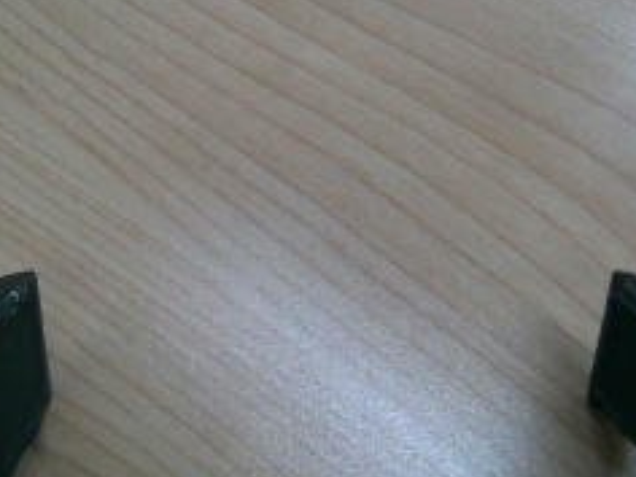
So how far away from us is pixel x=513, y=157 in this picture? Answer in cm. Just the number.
12.5
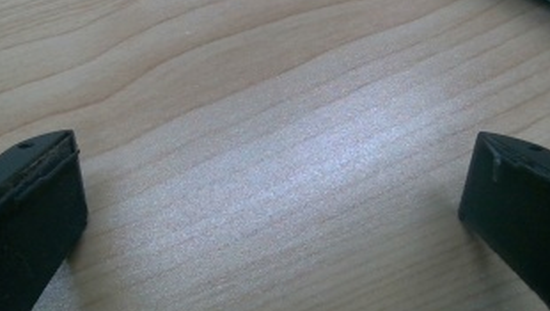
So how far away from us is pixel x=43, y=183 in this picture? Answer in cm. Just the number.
6.8
